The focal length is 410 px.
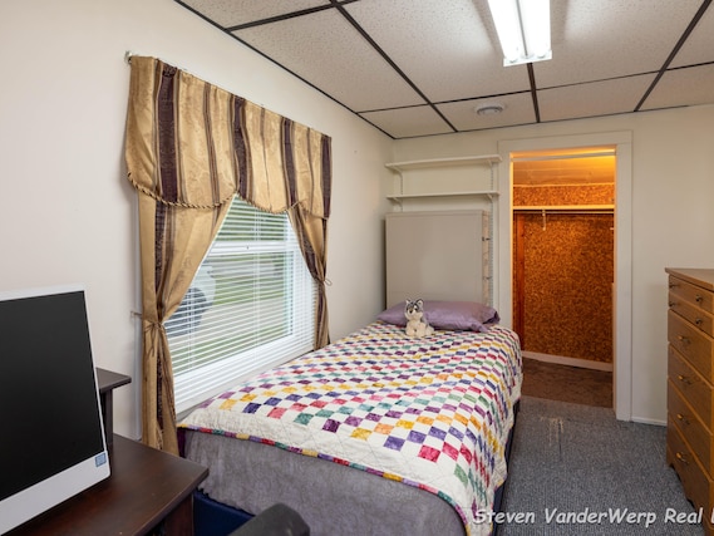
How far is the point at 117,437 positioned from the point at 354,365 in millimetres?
1133

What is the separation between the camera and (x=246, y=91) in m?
2.10

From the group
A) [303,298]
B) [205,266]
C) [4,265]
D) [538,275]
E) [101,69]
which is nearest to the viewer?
[4,265]

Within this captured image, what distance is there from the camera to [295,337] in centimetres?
263

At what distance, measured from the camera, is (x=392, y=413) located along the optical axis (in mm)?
1543

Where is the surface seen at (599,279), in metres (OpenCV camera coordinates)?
(3.03, 0.14, 4.95)

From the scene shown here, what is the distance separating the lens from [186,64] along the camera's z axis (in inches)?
70.0

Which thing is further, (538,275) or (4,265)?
(538,275)

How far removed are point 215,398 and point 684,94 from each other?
3.42 m

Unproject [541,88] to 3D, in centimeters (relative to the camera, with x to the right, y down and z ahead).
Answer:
(120, -116, 258)

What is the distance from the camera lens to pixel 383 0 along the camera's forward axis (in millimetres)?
1652

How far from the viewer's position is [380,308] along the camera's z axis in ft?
12.1

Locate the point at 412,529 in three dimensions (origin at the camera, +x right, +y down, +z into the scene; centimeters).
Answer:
(17, 78, 121)

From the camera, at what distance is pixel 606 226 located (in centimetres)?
489

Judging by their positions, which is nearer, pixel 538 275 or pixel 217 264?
pixel 217 264

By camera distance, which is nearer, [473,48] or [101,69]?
[101,69]

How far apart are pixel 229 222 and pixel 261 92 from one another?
74cm

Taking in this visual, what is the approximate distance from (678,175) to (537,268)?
248cm

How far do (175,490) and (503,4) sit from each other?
1.96 metres

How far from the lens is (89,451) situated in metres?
1.00

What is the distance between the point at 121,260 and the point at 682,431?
2994 millimetres

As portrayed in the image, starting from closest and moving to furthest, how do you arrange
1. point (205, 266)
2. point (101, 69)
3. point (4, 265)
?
point (4, 265) < point (101, 69) < point (205, 266)

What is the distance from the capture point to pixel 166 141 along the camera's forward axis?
1.62 metres
